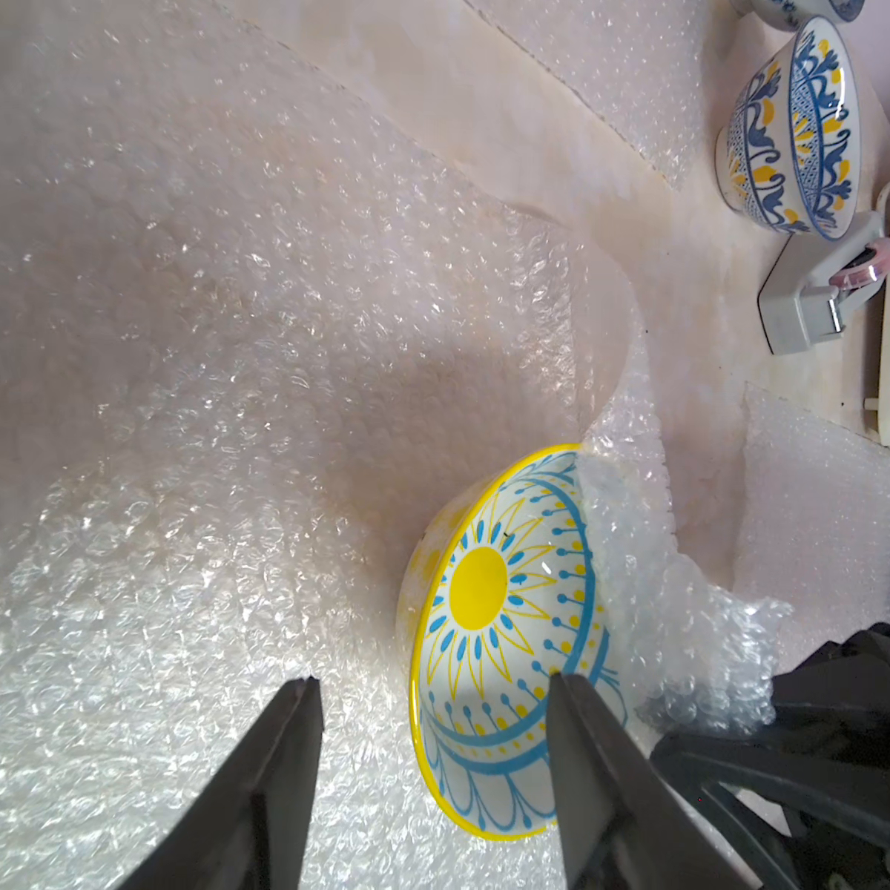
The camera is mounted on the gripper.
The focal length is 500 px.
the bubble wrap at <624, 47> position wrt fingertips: right: 104mm, up: 140mm and forward: 259mm
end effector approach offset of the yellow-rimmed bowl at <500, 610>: 86mm
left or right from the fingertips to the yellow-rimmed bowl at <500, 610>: right
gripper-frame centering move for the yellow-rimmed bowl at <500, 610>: right: 29mm and down: 61mm
